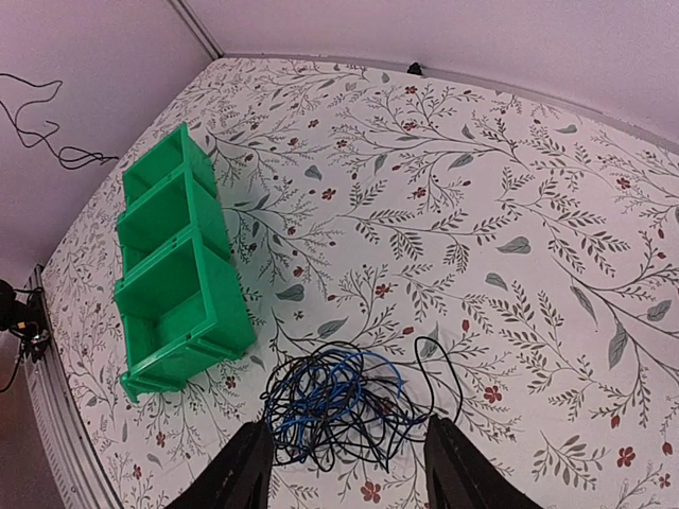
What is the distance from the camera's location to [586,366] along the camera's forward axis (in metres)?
0.23

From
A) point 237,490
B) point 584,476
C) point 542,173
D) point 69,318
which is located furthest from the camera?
point 69,318

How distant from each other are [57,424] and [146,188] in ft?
1.41

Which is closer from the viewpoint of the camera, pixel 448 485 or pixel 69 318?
pixel 448 485

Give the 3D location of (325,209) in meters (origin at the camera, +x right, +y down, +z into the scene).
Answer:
(-0.018, -0.049, 0.408)

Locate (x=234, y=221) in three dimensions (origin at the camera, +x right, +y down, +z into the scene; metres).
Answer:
(-0.138, -0.041, 0.457)

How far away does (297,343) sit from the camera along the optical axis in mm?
341

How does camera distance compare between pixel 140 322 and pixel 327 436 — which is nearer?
pixel 327 436

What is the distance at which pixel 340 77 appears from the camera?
531 millimetres

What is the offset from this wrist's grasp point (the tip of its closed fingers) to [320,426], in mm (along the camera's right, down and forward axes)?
(-18, 92, 183)

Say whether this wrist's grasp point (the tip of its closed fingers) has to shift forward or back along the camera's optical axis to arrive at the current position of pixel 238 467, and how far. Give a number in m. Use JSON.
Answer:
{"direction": "back", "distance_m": 0.023}

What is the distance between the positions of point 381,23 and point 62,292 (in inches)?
30.06

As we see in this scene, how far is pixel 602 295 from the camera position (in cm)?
25.1

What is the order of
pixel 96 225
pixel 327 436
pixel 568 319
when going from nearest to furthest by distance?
1. pixel 568 319
2. pixel 327 436
3. pixel 96 225

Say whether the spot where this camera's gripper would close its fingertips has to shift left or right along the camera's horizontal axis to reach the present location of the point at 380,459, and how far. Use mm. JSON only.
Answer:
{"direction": "right", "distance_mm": 31}

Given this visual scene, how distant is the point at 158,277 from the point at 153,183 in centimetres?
24.2

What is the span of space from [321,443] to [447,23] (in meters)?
0.50

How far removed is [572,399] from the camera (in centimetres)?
22.6

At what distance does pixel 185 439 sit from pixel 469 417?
0.29m

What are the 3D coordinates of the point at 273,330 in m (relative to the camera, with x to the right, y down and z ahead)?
(-0.069, 0.079, 0.359)

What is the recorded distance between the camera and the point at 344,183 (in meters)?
0.41

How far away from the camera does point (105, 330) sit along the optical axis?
466 millimetres

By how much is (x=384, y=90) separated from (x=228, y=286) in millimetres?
339

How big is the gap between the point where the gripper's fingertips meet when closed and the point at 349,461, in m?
0.21

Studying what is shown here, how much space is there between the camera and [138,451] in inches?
13.60

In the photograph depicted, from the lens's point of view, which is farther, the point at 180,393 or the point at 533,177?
the point at 180,393

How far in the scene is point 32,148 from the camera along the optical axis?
23.65 inches
